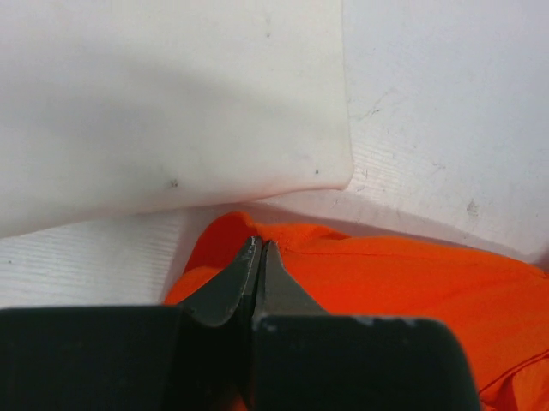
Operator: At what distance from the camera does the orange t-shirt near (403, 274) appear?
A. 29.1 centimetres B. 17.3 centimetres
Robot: A.
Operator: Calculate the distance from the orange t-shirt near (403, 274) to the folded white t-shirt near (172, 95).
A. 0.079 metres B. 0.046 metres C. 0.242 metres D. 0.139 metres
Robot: C.
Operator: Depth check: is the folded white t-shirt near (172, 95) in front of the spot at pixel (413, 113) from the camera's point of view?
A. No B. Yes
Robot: B.
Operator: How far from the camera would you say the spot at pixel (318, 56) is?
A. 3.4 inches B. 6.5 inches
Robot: B.
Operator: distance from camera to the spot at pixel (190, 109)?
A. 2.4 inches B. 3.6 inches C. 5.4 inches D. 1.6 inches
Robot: C.
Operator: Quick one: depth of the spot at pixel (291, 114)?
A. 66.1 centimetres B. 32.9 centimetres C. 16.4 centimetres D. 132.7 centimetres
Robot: C.
